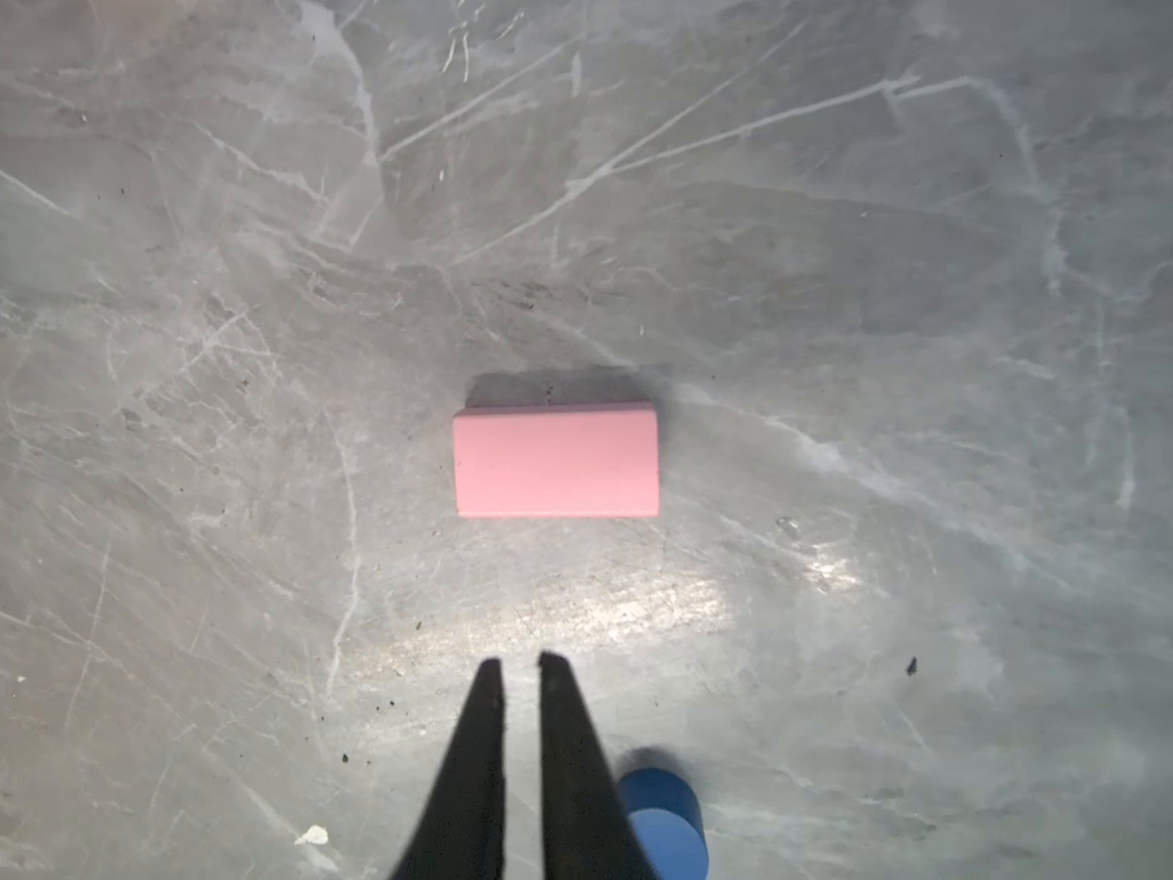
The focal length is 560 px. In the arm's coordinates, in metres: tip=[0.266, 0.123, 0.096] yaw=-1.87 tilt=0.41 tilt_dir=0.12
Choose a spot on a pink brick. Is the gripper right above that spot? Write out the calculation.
Pink brick: at (554, 461)
Where the gripper would land: (563, 511)
Error right in the picture ≈ -0.002 m
Error up in the picture ≈ 0.019 m
Picture right, in the arm's axes = (cos(yaw), sin(yaw)) = (cos(-1.87), sin(-1.87)) = (-0.295, -0.956)
Picture up, in the arm's axes = (-sin(yaw), cos(yaw)) = (0.956, -0.295)
Move = error right × picture right + error up × picture up = -0.002 × (-0.295, -0.956) + 0.019 × (0.956, -0.295) = (0.019, -0.004) m
Target = tip + move = (0.266, 0.123) + (0.019, -0.004) = (0.285, 0.119) m
Length of the move = √(0.019² + (-0.004)²) = 0.019 m
Lined up (within 0.02 m)? 0.019 < 0.02, so yes
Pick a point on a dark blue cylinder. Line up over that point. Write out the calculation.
Dark blue cylinder: at (661, 825)
Where the gripper would land: (563, 511)
Error right in the picture ≈ 0.032 m
Error up in the picture ≈ -0.083 m
Picture right, in the arm's axes = (cos(yaw), sin(yaw)) = (cos(-1.87), sin(-1.87)) = (-0.295, -0.956)
Picture up, in the arm's axes = (-sin(yaw), cos(yaw)) = (0.956, -0.295)
Move = error right × picture right + error up × picture up = 0.032 × (-0.295, -0.956) + (-0.083) × (0.956, -0.295) = (-0.089, -0.006) m
Target = tip + move = (0.266, 0.123) + (-0.089, -0.006) = (0.177, 0.117) m
Length of the move = √((-0.089)² + (-0.006)²) = 0.089 m
Lined up already (within 0.02 m)? 0.089 ≥ 0.02, so no
